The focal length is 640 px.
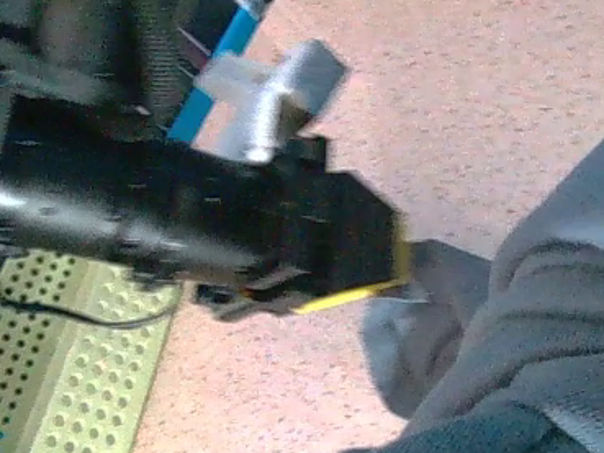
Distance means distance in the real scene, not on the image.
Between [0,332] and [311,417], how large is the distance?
1.256 feet

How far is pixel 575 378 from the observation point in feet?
0.298

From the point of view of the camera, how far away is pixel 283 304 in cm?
28.0

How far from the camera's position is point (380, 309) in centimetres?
31.0

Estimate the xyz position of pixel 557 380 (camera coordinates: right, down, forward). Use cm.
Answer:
(3.7, 2.3, 9.2)

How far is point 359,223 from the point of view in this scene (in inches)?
11.24

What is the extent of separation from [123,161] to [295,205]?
0.067 m

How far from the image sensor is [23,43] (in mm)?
206

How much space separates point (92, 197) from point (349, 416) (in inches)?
8.50

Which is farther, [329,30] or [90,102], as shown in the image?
[329,30]

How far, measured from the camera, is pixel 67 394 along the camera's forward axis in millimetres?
455

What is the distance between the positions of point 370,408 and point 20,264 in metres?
0.443

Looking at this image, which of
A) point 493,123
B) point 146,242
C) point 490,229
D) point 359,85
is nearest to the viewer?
point 146,242

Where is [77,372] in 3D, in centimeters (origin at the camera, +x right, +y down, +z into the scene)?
(-16.4, 10.7, 46.4)

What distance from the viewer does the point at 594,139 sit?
359 mm

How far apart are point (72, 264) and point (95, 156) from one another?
49.9cm

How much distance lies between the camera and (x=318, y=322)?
0.429m

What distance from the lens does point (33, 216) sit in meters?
0.219

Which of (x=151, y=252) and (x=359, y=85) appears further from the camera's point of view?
(x=359, y=85)

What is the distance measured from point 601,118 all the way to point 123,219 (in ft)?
0.903

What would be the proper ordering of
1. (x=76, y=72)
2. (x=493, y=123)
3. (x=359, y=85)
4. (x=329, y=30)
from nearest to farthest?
1. (x=76, y=72)
2. (x=493, y=123)
3. (x=359, y=85)
4. (x=329, y=30)

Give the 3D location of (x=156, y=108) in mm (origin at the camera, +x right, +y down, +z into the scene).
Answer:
(-51, -41, 230)

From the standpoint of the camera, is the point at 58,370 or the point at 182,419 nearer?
the point at 182,419
